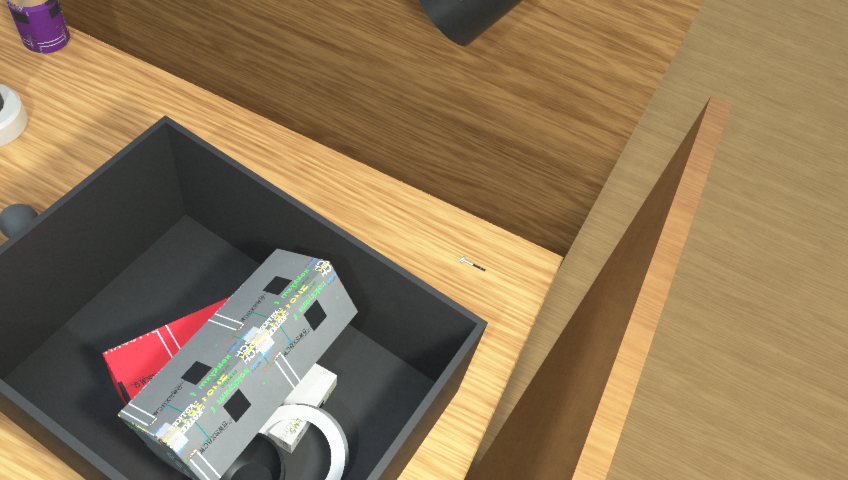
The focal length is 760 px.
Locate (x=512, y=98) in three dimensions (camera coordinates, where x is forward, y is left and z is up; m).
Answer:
(1.002, -0.116, 0.186)

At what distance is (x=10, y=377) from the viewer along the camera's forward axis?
2.610 feet

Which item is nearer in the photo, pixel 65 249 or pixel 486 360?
pixel 65 249

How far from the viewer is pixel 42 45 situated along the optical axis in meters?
1.028

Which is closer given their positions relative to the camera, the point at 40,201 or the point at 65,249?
the point at 65,249

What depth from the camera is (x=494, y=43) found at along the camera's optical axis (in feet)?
3.107

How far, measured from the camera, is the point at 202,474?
0.628m

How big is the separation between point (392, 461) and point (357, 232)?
0.369m

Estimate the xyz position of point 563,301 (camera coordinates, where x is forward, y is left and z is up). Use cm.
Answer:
(190.3, -34.8, -15.3)

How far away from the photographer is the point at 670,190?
68.4 cm

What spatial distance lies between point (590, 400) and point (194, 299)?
1.613 feet

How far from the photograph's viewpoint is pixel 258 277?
72.2 cm

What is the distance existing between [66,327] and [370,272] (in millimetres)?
349

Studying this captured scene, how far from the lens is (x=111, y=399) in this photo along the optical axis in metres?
0.797

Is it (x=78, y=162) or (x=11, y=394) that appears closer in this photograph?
(x=11, y=394)

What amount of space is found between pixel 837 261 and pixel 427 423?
5.776 ft

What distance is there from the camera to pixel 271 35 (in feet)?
3.670

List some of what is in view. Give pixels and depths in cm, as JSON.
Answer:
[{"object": "box", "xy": [241, 365], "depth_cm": 64.2}]
